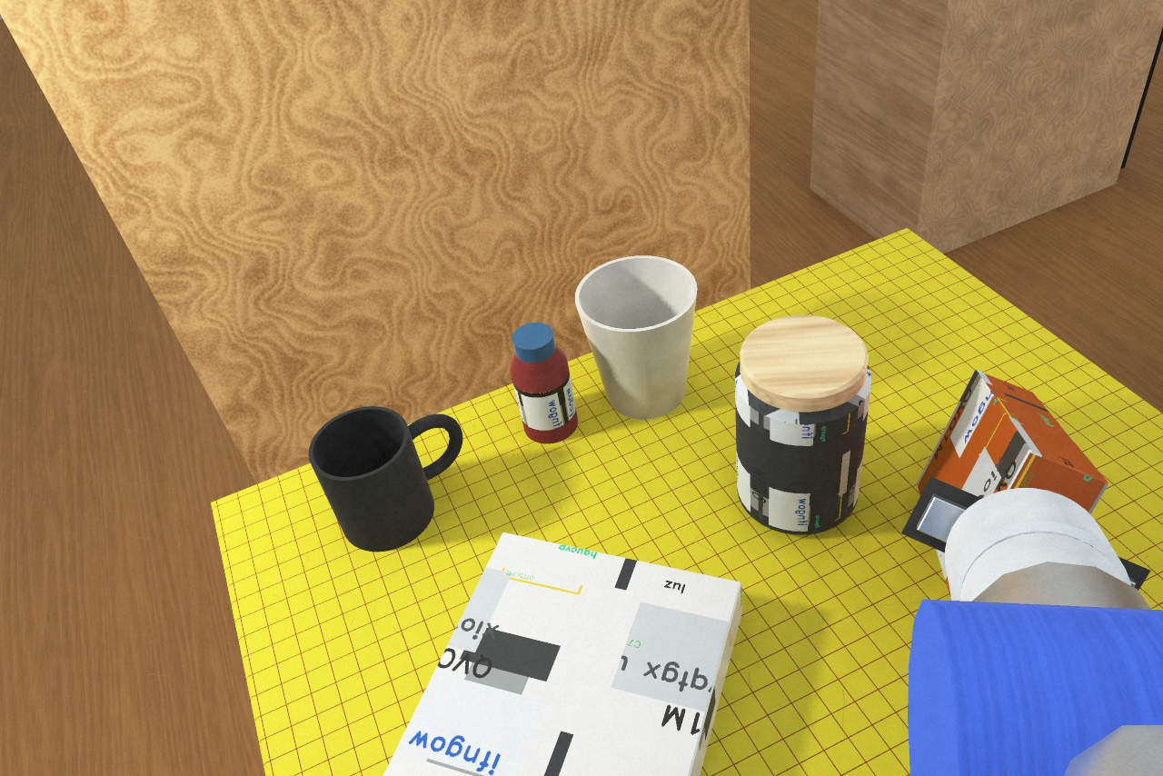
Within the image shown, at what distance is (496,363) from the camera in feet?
3.785

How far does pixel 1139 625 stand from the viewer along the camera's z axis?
0.283 meters

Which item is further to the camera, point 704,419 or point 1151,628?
point 704,419

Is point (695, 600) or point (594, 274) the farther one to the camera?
point (594, 274)

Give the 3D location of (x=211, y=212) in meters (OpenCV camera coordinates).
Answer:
(-0.349, -0.166, 0.895)

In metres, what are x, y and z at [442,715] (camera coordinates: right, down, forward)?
(-0.079, 0.186, 0.539)

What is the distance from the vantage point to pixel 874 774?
0.518m

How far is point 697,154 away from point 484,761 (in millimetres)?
765

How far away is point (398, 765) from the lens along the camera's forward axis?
0.520 metres

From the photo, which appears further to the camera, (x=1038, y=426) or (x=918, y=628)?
(x=1038, y=426)

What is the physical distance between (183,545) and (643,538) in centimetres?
113.7

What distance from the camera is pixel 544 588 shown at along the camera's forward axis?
59.3cm

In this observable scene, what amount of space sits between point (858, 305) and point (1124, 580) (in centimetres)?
43.9

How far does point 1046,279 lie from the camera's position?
175.4 cm

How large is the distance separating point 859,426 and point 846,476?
3.9 cm

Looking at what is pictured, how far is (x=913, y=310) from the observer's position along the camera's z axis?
2.587 ft

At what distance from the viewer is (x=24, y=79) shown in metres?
3.093
